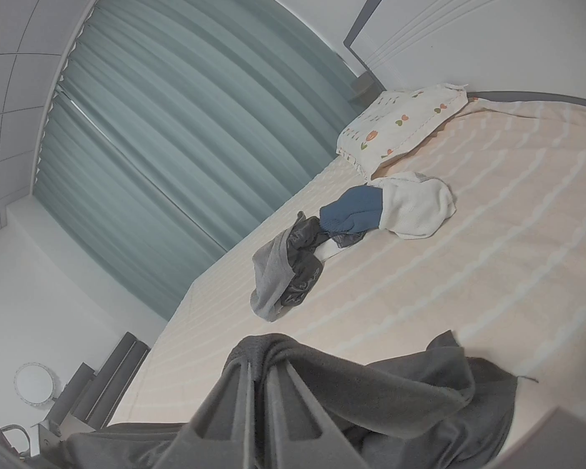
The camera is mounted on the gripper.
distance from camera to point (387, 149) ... 0.63 m
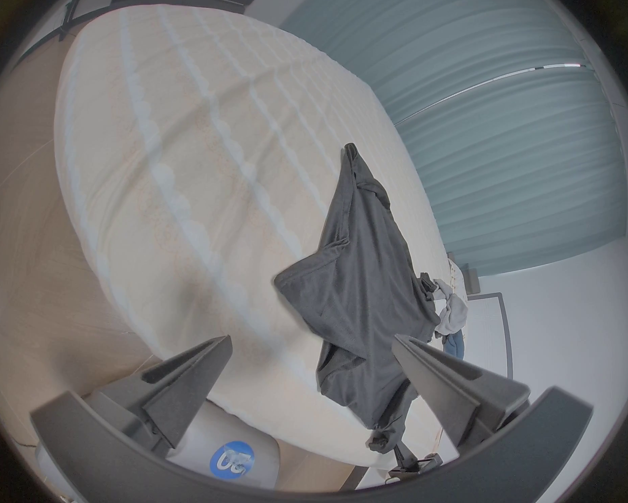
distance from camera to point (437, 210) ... 1.37 m
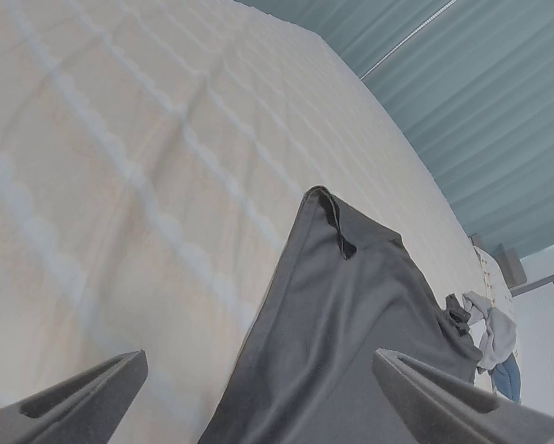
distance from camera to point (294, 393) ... 0.16 m
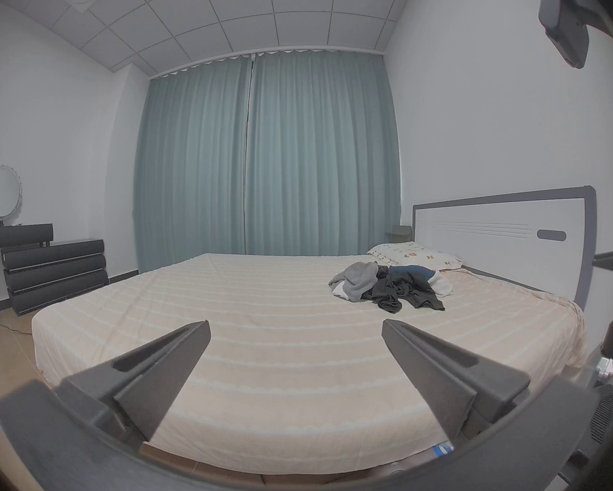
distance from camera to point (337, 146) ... 1.83 m
